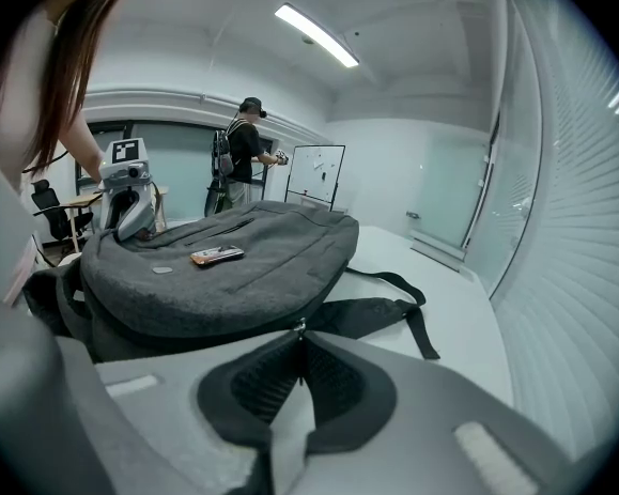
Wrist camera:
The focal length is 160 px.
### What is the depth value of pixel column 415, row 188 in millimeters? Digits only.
2205

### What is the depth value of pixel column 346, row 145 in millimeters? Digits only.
2983

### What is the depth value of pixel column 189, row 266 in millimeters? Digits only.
178

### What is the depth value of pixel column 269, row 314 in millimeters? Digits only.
107

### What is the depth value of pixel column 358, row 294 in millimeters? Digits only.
270

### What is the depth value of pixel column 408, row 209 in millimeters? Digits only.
2320

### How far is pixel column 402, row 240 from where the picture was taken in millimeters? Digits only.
759

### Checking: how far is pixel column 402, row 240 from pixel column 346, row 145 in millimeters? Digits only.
3033

